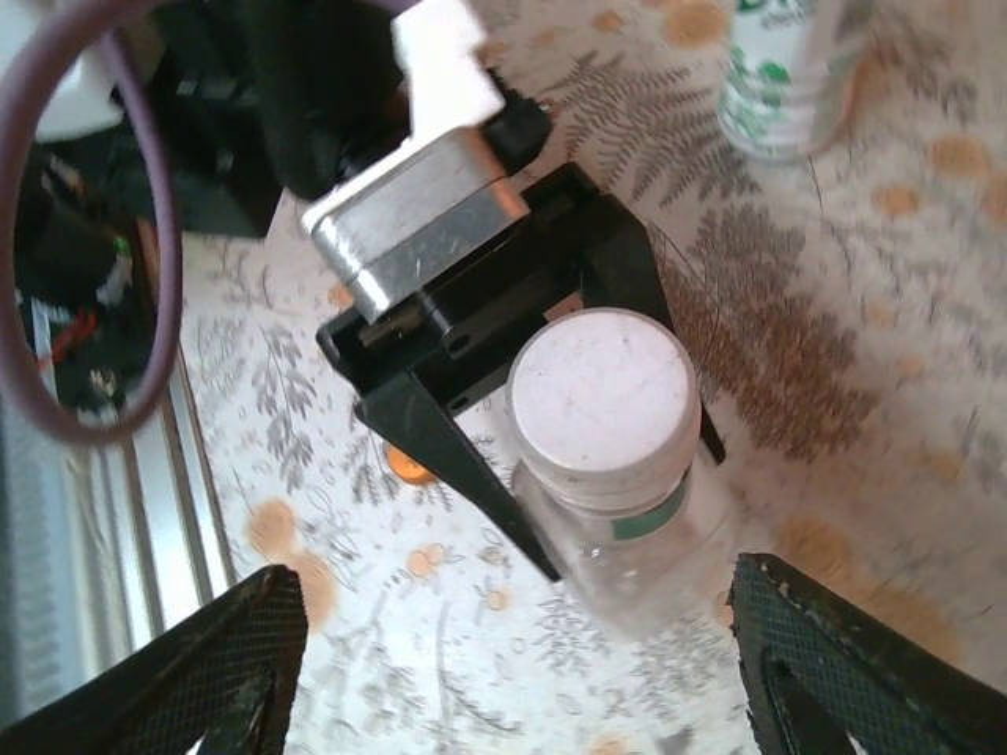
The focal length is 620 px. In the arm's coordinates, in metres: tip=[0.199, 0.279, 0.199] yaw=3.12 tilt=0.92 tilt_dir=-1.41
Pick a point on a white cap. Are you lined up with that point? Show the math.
White cap: pixel (603, 397)
Spot straight below the gripper: (620, 635)
Offset right in the picture ≈ 0.014 m (measured parallel to the ground, though from here the point appears left of the landing spot)
Offset up in the picture ≈ 0.037 m
Picture right, in the arm's axes = (cos(yaw), sin(yaw)) = (cos(3.12), sin(3.12)) = (-1.000, 0.022)
Picture up, in the arm's axes = (-sin(yaw), cos(yaw)) = (-0.022, -1.000)
Move = offset right * picture right + offset up * picture up = 0.014 * (-1.000, 0.022) + 0.037 * (-0.022, -1.000) = (-0.015, -0.037) m
Target = tip + move = (0.199, 0.279) + (-0.015, -0.037) = (0.184, 0.242) m
Distance to move = sqrt((-0.015)^2 + (-0.037)^2) = 0.040 m
Lined up (within 0.02 m)? 0.040 >= 0.02, so no
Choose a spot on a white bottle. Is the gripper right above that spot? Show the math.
White bottle: pixel (795, 47)
Spot straight below the gripper: (620, 635)
Offset right in the picture ≈ 0.103 m
Offset up in the picture ≈ 0.233 m
Picture right, in the arm's axes = (cos(yaw), sin(yaw)) = (cos(3.12), sin(3.12)) = (-1.000, 0.022)
Picture up, in the arm's axes = (-sin(yaw), cos(yaw)) = (-0.022, -1.000)
Move = offset right * picture right + offset up * picture up = 0.103 * (-1.000, 0.022) + 0.233 * (-0.022, -1.000) = (-0.108, -0.231) m
Target = tip + move = (0.199, 0.279) + (-0.108, -0.231) = (0.091, 0.048) m
Distance to move = sqrt((-0.108)^2 + (-0.231)^2) = 0.255 m
Lined up (within 0.02 m)? 0.255 >= 0.02, so no
